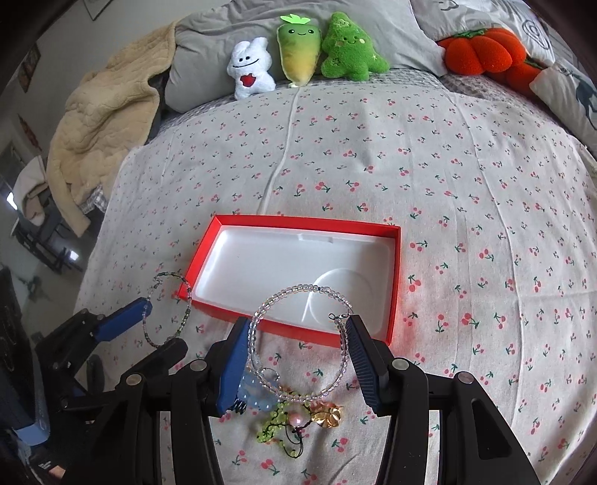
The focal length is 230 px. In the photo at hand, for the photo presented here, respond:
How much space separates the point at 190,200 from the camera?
1.067ft

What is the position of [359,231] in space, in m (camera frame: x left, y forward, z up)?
(-0.049, 0.183, 0.026)

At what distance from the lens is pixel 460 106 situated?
0.847 feet

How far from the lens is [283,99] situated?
351 mm

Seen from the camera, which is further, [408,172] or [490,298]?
[408,172]

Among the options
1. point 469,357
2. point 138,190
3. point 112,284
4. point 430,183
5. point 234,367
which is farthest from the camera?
point 138,190

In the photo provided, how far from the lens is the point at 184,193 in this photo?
33.8cm

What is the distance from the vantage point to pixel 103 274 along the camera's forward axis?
0.33 m

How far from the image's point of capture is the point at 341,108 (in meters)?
0.30

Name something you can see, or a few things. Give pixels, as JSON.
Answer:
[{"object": "clear beaded bracelet", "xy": [299, 336]}]

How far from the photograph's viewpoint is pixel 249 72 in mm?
416

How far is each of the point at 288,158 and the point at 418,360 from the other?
0.30 m

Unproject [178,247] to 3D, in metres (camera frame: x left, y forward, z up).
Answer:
(0.167, 0.285, 0.021)

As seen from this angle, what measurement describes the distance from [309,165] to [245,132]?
16.2cm

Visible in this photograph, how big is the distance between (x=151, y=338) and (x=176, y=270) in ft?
0.31

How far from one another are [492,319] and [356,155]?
0.835 feet

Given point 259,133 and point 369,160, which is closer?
point 369,160

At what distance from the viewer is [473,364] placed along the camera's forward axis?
0.14 meters
